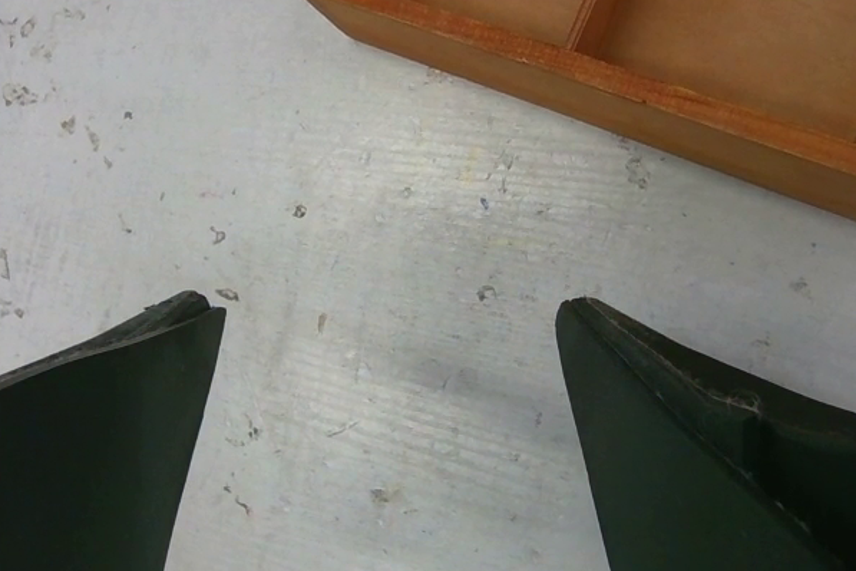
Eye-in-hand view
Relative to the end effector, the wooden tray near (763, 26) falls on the right.
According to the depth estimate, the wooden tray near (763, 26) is 191 millimeters from the camera.
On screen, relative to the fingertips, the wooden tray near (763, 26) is higher.
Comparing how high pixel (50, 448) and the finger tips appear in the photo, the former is lower.
